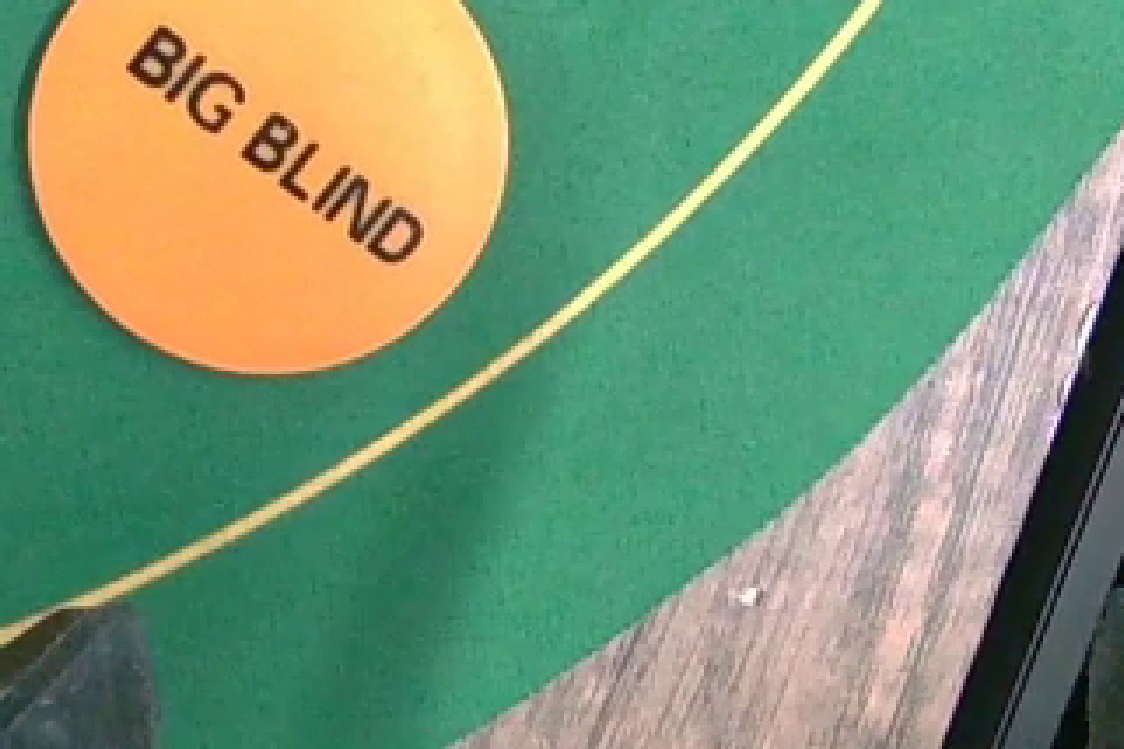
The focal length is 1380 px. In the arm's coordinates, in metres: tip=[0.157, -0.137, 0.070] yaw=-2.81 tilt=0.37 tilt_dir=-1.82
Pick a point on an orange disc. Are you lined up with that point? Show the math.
Orange disc: pixel (271, 113)
Where the gripper would land: (509, 428)
Offset right in the picture ≈ -0.024 m
Offset up in the picture ≈ 0.037 m
Picture right, in the arm's axes = (cos(yaw), sin(yaw)) = (cos(-2.81), sin(-2.81)) = (-0.946, -0.326)
Picture up, in the arm's axes = (-sin(yaw), cos(yaw)) = (0.326, -0.946)
Move = offset right × picture right + offset up × picture up = -0.024 × (-0.946, -0.326) + 0.037 × (0.326, -0.946) = (0.035, -0.027) m
New position = tip + move = (0.157, -0.137) + (0.035, -0.027) = (0.192, -0.164) m
Length of the move = √(0.035² + (-0.027)²) = 0.044 m
Lined up (within 0.02 m)? 0.044 ≥ 0.02, so no
